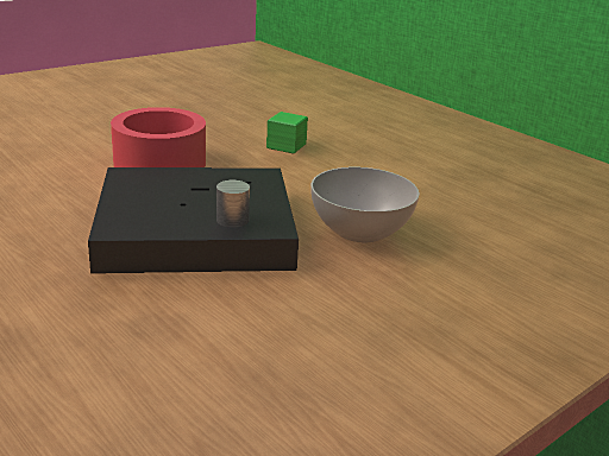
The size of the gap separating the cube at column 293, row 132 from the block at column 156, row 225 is 118 mm.
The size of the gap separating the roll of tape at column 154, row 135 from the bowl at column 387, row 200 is 156 mm.
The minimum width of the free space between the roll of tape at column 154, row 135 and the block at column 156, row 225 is 35 mm.
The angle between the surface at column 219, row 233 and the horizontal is 1 deg.
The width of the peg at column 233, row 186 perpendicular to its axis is 28 mm.
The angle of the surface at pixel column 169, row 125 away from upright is 0 deg.
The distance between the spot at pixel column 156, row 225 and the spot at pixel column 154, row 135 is 170 mm.
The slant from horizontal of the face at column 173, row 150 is 90 deg.
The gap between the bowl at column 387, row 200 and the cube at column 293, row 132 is 149 mm.
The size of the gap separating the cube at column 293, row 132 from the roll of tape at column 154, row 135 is 80 mm.
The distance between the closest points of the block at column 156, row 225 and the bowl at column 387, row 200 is 21 mm.
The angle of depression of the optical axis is 27 deg.
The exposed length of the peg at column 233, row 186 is 32 mm.
